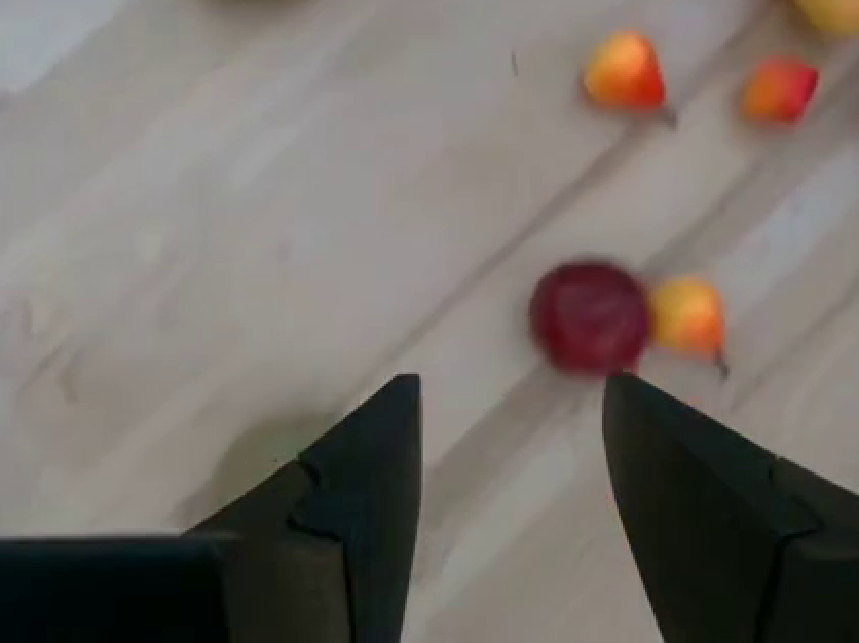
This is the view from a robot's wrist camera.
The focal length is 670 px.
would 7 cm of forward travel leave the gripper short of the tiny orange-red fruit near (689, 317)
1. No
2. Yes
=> 2
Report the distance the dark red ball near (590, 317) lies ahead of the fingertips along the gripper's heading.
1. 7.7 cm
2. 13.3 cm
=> 2
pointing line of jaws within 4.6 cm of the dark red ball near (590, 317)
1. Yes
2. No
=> 2
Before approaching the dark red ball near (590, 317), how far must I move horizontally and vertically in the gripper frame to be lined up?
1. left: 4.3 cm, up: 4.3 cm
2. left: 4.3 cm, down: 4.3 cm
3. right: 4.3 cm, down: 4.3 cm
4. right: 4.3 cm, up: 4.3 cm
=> 3
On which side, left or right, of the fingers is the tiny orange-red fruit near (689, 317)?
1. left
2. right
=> 2
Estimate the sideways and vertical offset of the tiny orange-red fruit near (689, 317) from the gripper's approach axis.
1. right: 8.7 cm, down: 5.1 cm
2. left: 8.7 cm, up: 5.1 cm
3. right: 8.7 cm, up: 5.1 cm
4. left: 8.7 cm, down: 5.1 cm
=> 1
